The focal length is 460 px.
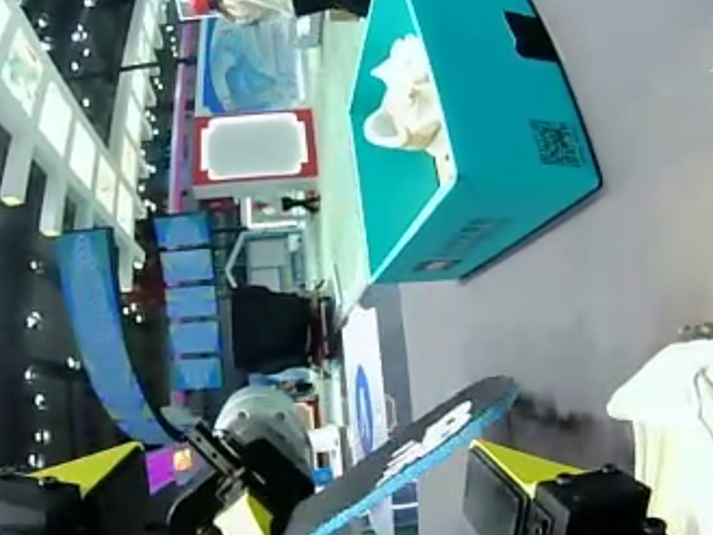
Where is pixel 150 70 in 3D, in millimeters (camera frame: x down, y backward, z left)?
(-4105, -8116, 4096)

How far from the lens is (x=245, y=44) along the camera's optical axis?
24.680 ft

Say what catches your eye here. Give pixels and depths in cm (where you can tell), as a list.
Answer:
- box (471,115): 33.7 cm
- insole (360,490)

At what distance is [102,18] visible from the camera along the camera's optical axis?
7.211 meters

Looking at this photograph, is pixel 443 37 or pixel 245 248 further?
pixel 245 248

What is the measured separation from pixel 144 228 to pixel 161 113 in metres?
2.385

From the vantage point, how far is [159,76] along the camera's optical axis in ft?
26.898

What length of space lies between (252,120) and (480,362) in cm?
792.1

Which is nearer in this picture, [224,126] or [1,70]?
[1,70]

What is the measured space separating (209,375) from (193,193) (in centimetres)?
327.2

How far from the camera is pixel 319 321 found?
7635mm

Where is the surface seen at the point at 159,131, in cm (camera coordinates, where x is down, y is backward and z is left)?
(-276.0, -824.5, 384.5)

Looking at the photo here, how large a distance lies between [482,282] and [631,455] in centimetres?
34.1

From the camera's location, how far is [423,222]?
0.409 metres

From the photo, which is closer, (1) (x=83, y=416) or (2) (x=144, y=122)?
(1) (x=83, y=416)

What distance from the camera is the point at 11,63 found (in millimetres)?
5215

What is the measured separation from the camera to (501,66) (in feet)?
1.174

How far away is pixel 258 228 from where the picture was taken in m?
7.984
